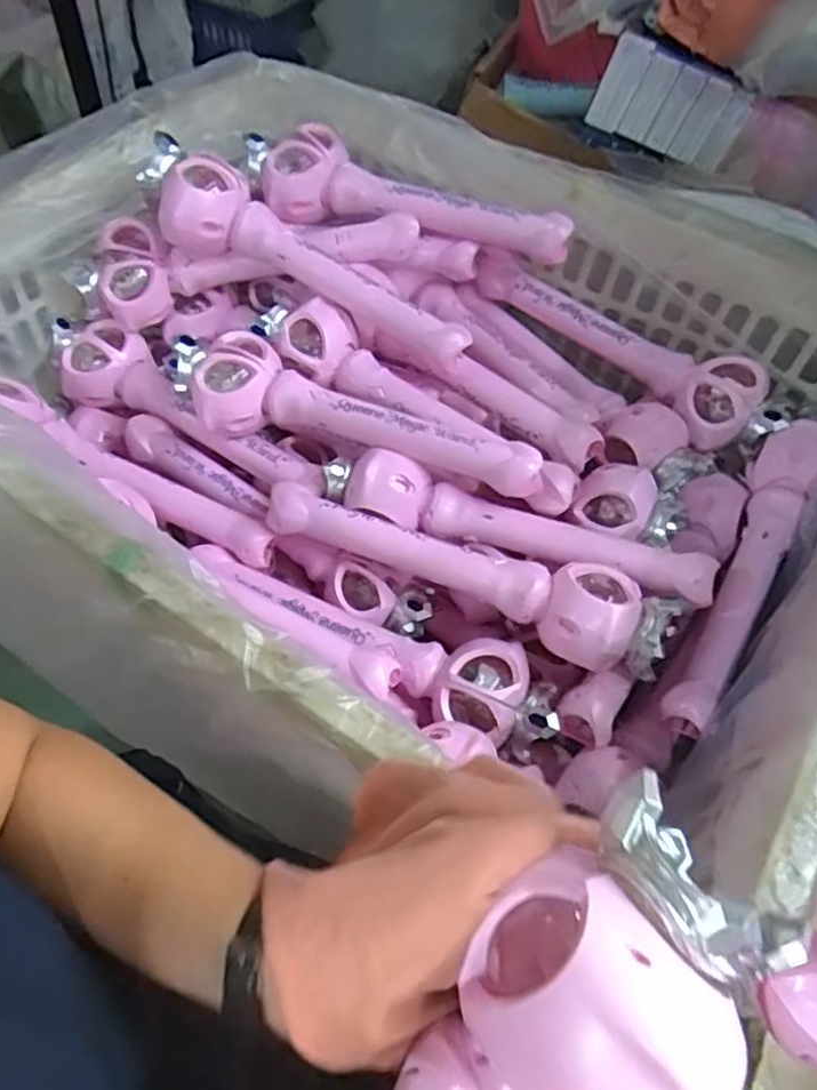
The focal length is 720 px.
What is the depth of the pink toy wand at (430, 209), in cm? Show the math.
Edge pixels: (261, 172), (573, 223)
Real span ≈ 33.9 cm
Span in pixels = sqrt((573 - 261)^2 + (223 - 172)^2) = 316 px
Distance = focal length * real span / span in pixels = 720 * 33.9 / 316 = 77.2 cm
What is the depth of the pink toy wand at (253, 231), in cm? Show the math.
Edge pixels: (163, 177), (446, 366)
Real span ≈ 33.8 cm
Span in pixels = sqrt((446 - 163)^2 + (366 - 177)^2) = 340 px
Distance = focal length * real span / span in pixels = 720 * 33.8 / 340 = 71.6 cm
